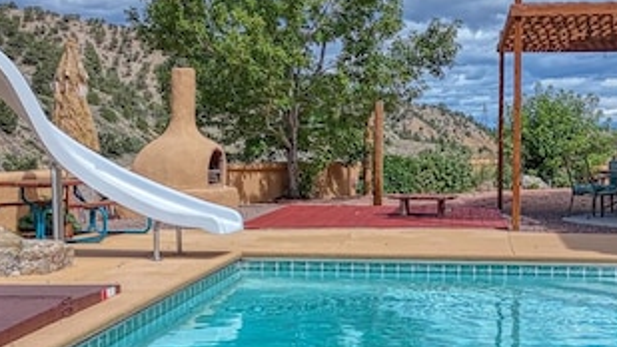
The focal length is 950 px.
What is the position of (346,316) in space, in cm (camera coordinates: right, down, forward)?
(32, 121, 797)

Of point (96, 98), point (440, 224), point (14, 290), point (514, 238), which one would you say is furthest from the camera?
point (96, 98)

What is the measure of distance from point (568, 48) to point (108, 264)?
31.4 feet

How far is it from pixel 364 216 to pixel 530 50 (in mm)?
4034

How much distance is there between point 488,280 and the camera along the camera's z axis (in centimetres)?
962

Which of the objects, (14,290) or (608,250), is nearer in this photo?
(14,290)

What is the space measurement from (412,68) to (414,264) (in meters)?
12.9

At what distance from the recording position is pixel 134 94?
159ft

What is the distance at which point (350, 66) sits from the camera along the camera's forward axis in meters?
22.2

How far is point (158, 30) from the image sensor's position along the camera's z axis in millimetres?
22594

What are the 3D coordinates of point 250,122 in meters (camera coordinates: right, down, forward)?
(-1.37, -1.21, 23.12)

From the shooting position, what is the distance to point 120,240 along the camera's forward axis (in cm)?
1232

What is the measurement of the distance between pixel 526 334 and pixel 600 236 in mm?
5115

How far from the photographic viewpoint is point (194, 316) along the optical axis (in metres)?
8.07

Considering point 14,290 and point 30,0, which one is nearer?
point 14,290

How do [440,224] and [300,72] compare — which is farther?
[300,72]

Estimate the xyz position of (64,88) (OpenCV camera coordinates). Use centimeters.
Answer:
(-370, -128, 1499)

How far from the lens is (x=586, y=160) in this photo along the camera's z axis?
84.0 ft

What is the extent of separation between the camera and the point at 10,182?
12.4 m

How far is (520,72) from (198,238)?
468cm

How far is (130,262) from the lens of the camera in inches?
388

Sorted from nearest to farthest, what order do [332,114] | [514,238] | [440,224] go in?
[514,238] → [440,224] → [332,114]

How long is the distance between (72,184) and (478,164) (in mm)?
16861
